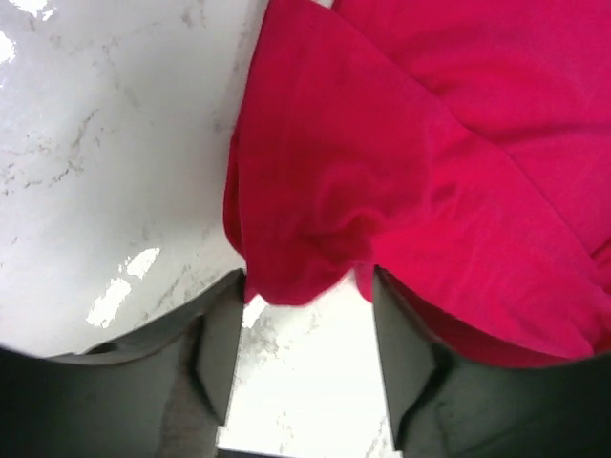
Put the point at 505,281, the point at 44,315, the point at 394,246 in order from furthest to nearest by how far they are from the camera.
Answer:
the point at 505,281
the point at 394,246
the point at 44,315

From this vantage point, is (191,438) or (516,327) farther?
(516,327)

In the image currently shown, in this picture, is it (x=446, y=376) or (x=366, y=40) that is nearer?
(x=446, y=376)

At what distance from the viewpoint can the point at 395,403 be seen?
0.353 ft

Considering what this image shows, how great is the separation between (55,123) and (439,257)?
216mm

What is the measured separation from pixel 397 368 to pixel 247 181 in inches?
3.70

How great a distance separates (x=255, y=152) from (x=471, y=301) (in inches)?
8.29

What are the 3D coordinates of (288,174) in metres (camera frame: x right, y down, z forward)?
(-0.010, -0.025, 0.164)

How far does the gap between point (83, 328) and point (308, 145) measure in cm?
12.4

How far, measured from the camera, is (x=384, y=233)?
19.7 cm

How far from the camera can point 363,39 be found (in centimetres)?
16.2

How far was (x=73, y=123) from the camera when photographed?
5.00 inches

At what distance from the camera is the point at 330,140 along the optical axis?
0.169 meters

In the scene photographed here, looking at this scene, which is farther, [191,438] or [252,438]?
[252,438]

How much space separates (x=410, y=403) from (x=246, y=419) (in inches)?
6.61

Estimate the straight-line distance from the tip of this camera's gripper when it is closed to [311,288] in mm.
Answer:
16

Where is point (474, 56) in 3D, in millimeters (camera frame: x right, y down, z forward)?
(86, -91, 194)

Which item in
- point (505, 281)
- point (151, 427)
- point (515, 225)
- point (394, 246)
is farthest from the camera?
point (505, 281)

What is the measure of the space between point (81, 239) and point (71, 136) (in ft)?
0.128

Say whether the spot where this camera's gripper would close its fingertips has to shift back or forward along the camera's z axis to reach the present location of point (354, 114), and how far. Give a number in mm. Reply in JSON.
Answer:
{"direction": "forward", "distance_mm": 22}

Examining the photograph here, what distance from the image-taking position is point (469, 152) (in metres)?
0.218

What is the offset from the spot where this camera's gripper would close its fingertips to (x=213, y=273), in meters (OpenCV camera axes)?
(-0.044, 0.002, 0.027)

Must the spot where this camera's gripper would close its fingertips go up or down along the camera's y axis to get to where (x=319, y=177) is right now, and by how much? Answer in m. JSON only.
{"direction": "up", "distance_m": 0.042}

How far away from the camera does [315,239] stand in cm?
17.0

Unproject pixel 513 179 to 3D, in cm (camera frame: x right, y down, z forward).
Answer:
(13.5, -3.4, 24.8)

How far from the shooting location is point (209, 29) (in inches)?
5.35

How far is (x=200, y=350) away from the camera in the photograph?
0.090m
